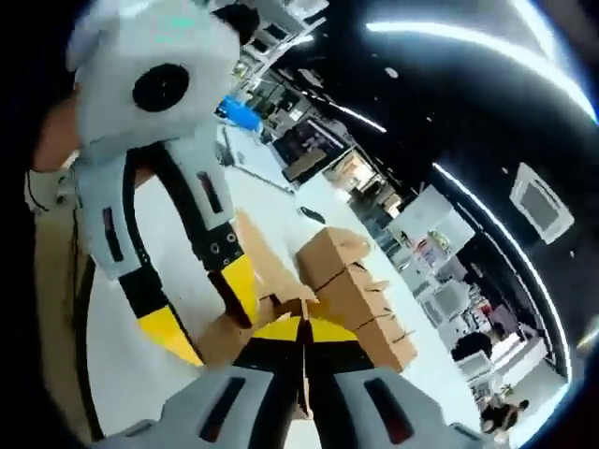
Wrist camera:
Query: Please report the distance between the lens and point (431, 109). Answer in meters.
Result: About 2.232 m.
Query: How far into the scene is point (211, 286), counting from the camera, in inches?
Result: Its depth is about 8.3 in.
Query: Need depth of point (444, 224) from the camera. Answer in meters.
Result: Approximately 3.427 m.
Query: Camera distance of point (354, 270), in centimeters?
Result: Its depth is about 32.4 cm.
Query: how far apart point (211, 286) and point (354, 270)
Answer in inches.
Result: 8.9 in
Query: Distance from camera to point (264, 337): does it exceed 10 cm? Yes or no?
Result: No.
